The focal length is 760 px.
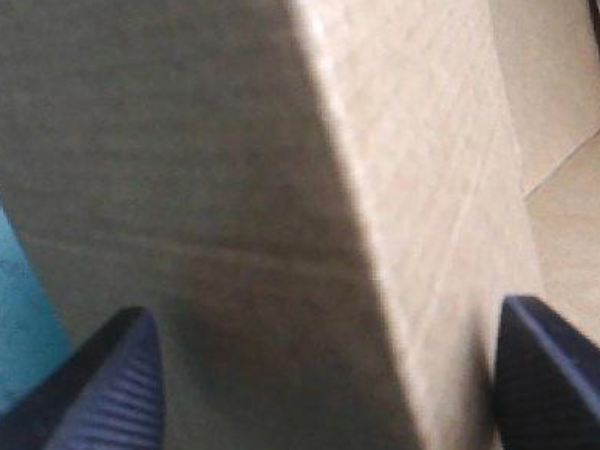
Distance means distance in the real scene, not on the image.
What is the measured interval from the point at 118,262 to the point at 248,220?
0.04 meters

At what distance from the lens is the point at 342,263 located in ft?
0.30

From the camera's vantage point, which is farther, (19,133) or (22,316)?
(22,316)

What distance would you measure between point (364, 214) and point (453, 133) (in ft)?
0.13

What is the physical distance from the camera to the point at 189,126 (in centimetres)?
10.0

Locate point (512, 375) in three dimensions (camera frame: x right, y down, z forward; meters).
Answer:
(0.030, 0.021, 0.110)

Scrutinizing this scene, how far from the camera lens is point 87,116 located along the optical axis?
117 mm

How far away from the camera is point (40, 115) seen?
12.8 centimetres

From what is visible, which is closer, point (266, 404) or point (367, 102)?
point (367, 102)

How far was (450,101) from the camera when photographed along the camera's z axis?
12.1 cm

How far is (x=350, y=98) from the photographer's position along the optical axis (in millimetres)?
85

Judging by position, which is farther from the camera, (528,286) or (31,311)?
(31,311)

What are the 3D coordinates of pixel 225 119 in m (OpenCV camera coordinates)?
(-0.009, -0.013, 0.094)

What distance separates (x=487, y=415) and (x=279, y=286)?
0.04 meters

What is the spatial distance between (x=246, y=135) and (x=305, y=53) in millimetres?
16

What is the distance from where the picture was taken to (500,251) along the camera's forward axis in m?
0.14

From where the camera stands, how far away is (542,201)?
28.6 cm

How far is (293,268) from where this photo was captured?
9.9 cm

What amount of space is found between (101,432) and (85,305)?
0.07 metres

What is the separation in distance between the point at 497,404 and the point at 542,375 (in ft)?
0.07

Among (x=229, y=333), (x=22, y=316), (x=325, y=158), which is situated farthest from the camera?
(x=22, y=316)

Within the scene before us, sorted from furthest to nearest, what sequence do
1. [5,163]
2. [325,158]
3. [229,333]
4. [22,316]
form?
[22,316]
[5,163]
[229,333]
[325,158]

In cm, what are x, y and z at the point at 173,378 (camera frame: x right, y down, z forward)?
(-2.3, 2.7, 14.2)
